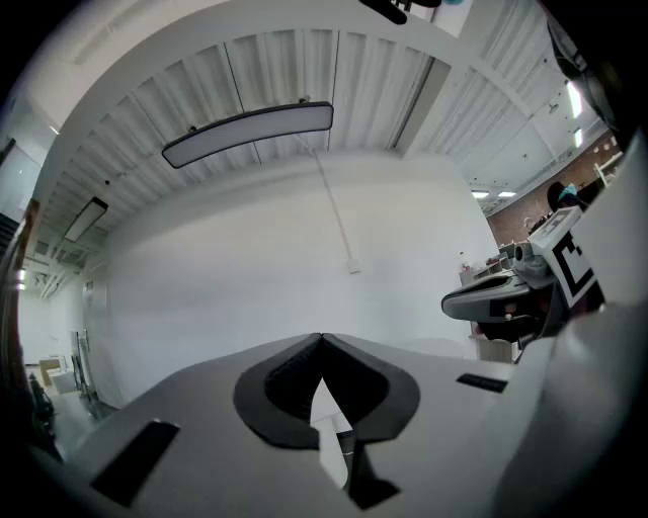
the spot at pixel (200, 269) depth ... 103.7cm.
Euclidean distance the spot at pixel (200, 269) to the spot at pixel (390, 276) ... 149.3cm.
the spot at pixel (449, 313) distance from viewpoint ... 15.5cm.
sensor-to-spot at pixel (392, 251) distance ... 115.7cm.
